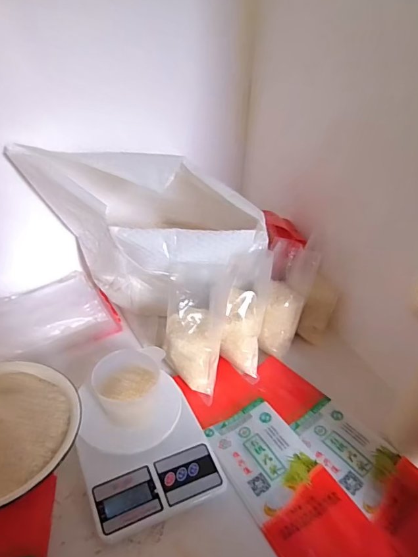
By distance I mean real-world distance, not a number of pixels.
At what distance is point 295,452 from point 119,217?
531mm

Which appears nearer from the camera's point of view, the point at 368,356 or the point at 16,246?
the point at 368,356

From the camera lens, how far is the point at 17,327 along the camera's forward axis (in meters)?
0.647

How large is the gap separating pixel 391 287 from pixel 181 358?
0.320 m

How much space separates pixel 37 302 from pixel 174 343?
28.8cm

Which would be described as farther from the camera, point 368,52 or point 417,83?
point 368,52

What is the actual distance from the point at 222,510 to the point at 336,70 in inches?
25.75

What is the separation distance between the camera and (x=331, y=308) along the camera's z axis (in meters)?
0.644

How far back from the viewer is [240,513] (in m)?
0.425

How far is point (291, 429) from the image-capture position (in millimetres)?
500

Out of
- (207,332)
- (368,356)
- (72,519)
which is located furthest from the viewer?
(368,356)

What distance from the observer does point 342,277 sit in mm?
642

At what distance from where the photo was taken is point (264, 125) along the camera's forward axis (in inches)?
30.74

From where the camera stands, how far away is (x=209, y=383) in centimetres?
56.8

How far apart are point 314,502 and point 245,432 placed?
0.116m

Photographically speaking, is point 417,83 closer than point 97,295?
Yes

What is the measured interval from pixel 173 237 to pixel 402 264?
12.66 inches

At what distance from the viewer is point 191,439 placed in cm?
48.2

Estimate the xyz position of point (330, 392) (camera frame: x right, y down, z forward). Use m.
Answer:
(0.200, 0.189, 0.646)

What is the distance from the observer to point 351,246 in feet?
2.072

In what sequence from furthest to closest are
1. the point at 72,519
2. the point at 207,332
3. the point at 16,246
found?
the point at 16,246 > the point at 207,332 > the point at 72,519

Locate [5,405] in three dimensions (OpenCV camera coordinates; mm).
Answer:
(-247, 154, 464)

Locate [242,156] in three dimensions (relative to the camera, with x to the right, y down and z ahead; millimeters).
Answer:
(65, -236, 822)
